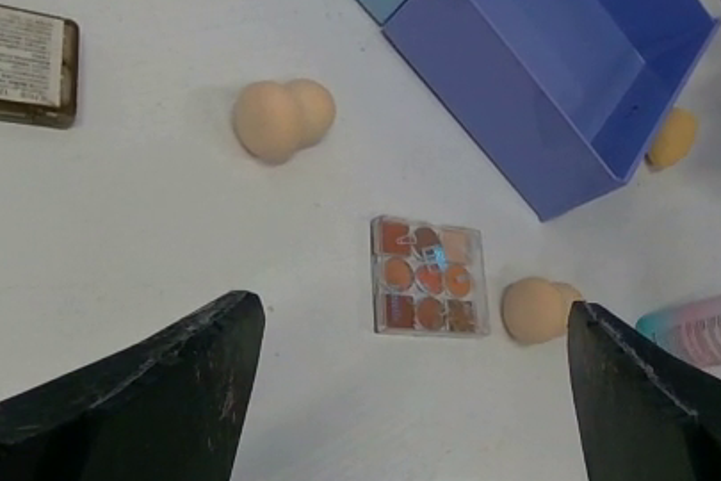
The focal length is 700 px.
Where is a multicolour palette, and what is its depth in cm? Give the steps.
Pixel: (428, 275)
Endpoints: (430, 225), (430, 334)
Apparent size = 334 - 225 = 109 px
True size: about 6.4 cm
Depth = focal length * true size / apparent size = 700 * 6.4 / 109 = 41.1 cm
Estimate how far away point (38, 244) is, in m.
0.30
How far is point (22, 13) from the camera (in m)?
0.31
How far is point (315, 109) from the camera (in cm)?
36.0
